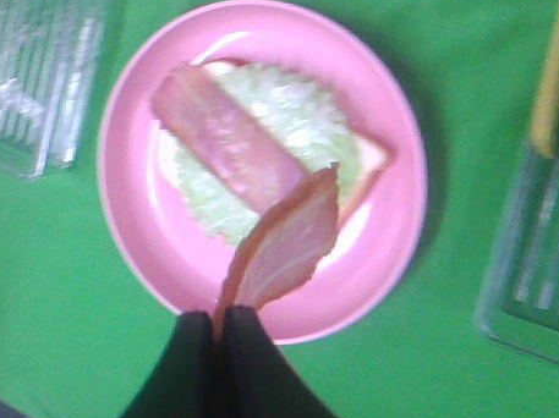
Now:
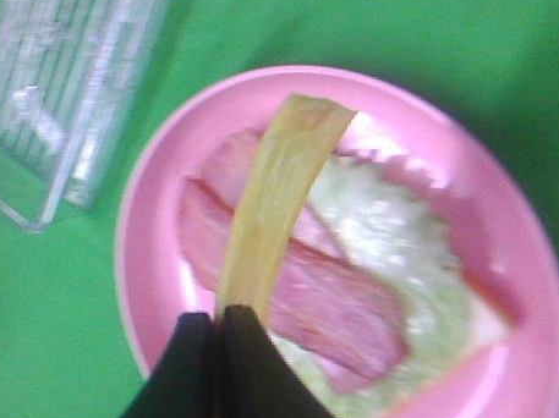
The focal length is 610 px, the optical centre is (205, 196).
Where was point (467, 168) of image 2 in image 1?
[341, 53]
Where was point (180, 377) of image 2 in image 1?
on the gripper
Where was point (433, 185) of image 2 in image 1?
[323, 74]
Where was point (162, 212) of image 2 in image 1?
[130, 146]
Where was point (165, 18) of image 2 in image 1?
[112, 2]
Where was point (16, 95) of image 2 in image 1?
[1, 89]
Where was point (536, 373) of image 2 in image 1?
[411, 180]
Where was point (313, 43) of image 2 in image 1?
out of view
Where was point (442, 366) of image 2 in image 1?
[348, 194]
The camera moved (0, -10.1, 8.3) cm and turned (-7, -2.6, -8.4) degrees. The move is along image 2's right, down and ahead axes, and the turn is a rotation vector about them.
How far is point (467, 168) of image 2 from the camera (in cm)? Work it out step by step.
Match in image 1: (341, 53)
Lens distortion: small
Without the rotation = (341, 53) rotated by (7, 2.6, 8.4) degrees = (402, -5)
Disparity in y = -5 − 168 = -173 px
Pixels from centre = -5 − 196 = -201 px
Depth = (focal length × move down − pixels from centre × move ahead) ÷ disparity = (610 × (-10.1) − (-201) × 8.3) ÷ (-173) = (-6161 − (-1668.3)) ÷ (-173) = -4492.7 ÷ (-173) = 26.0 cm
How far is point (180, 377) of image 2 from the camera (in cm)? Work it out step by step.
Match in image 1: it moves with the camera, so can't triangulate
Depth ≈ 9.1 cm
